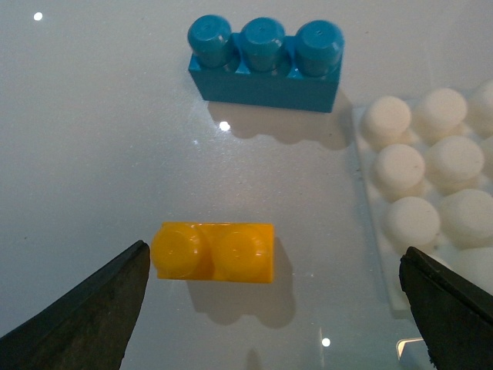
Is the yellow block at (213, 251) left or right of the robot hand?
left
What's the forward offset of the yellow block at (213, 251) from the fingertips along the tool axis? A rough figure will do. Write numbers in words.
thirty-six millimetres
